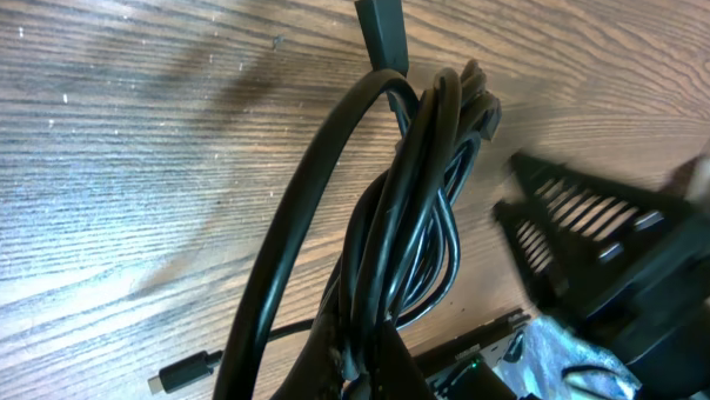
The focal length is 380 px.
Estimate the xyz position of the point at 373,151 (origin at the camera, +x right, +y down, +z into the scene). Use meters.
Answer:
(0.011, -0.030, 0.234)

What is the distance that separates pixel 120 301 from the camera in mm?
193

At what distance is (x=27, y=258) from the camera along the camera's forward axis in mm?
159

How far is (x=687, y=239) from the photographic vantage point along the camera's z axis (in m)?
0.153

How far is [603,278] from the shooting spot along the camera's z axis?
0.528 ft

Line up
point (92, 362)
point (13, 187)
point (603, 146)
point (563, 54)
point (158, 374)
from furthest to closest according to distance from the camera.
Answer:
point (603, 146) > point (563, 54) > point (158, 374) > point (92, 362) > point (13, 187)

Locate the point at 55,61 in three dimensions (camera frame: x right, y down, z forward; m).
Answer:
(-0.103, -0.047, 0.132)

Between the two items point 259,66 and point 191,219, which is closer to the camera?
point 259,66

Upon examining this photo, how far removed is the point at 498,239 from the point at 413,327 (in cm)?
12.7

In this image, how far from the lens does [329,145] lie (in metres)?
0.082

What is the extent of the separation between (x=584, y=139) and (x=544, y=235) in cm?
26.2

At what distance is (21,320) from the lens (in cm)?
17.1

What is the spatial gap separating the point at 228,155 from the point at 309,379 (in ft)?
0.468

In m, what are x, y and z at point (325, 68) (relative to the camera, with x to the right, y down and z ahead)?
(-0.015, -0.065, 0.188)

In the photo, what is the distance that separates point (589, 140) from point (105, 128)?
42.2 centimetres

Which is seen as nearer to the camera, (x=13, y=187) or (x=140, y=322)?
(x=13, y=187)

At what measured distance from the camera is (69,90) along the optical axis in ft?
0.453

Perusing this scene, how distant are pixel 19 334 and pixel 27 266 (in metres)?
0.038

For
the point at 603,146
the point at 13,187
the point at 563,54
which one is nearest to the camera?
the point at 13,187

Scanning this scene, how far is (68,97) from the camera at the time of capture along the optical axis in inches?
5.47

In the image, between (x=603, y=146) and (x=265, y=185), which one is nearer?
(x=265, y=185)

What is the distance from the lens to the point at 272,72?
17.5 cm

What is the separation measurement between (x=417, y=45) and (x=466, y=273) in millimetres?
255
